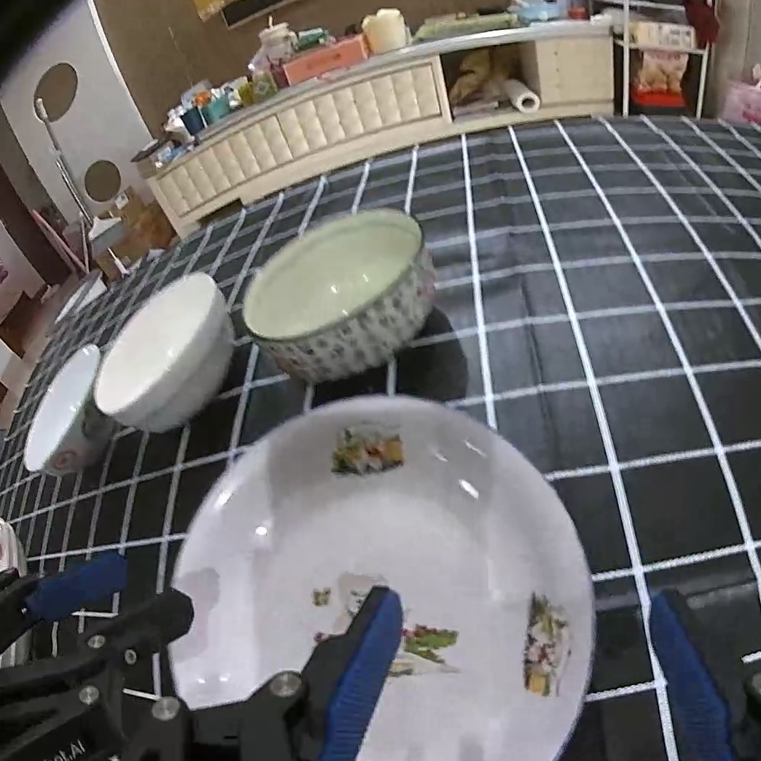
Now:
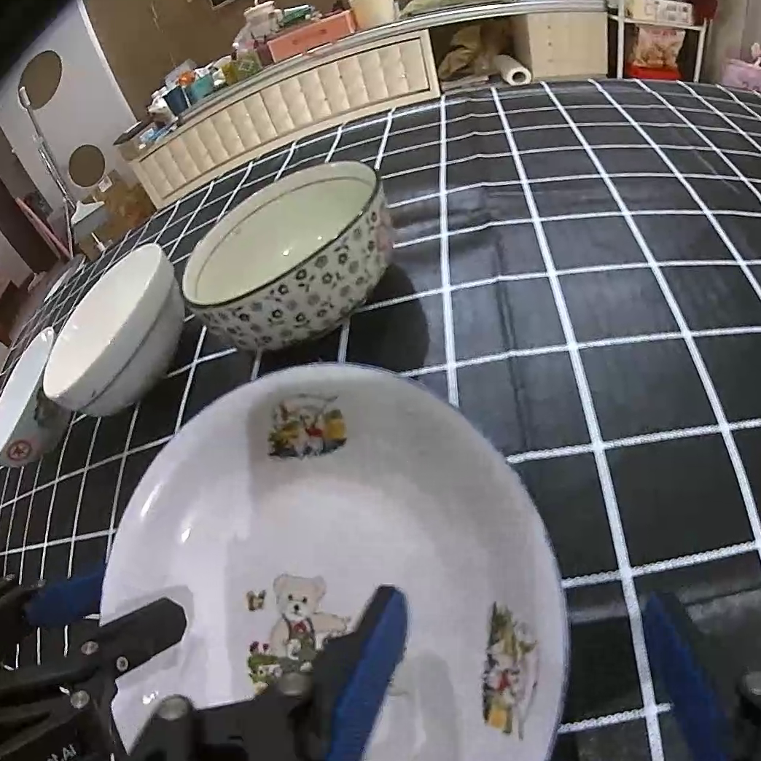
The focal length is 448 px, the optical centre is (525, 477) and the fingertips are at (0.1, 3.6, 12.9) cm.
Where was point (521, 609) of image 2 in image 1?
[556, 597]
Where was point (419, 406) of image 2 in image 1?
[470, 433]
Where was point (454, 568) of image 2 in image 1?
[499, 567]
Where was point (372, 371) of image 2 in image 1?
[424, 402]
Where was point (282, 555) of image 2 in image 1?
[345, 557]
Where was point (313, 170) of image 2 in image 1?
[359, 215]
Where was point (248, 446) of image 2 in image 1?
[313, 464]
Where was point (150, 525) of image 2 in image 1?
[219, 532]
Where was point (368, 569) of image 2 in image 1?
[425, 569]
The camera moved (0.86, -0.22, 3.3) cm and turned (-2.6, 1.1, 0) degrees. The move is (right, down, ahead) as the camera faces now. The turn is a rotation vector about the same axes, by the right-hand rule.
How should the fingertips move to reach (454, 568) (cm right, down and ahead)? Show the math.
In image 1: (499, 567)
Lens distortion: small
Without the rotation = (499, 567) rotated by (2.6, -1.1, 0) degrees = (491, 546)
Disparity in x = 491 - 454 = 37 px
Pixels from centre = 491 - 525 = -34 px
Depth = (focal length * move right - pixels from centre * move ahead) / disparity = (448 * 0.86 - (-34) * 3.3) / 37 = (385.28 - (-112.2)) / 37 = 497.48 / 37 = 13.4 cm
Right of the camera = (x - centre x) * depth / focal length = (454 - 525) * 13.4 / 448 = -2.1 cm
Down from the camera = (y - centre y) * depth / focal length = (568 - 477) * 13.4 / 448 = 2.7 cm
From the fingertips = (right, down, depth) - fingertips = (-2.1, 2.7, 13.4) - (0.1, 3.6, 12.9) = (-2.2, -0.9, 0.5) cm
Between the fingers? maybe
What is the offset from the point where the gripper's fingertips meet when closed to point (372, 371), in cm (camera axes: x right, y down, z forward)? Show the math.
In image 1: (424, 402)
Lens distortion: too large to triangulate
Depth ~ 13.7 cm
Right of the camera ~ -5.0 cm
Down from the camera ~ -3.5 cm
From the fingertips = (right, down, depth) - fingertips = (-5.0, -3.5, 13.7) - (0.1, 3.6, 12.9) = (-5.1, -7.1, 0.8) cm
Between the fingers? no
